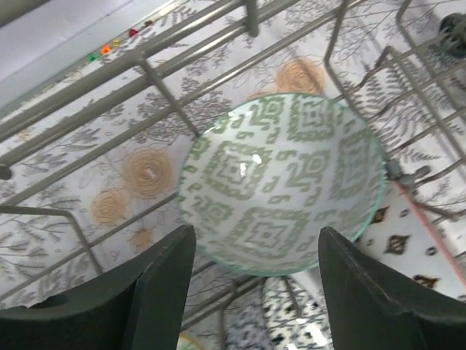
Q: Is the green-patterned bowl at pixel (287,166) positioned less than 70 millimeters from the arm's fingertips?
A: No.
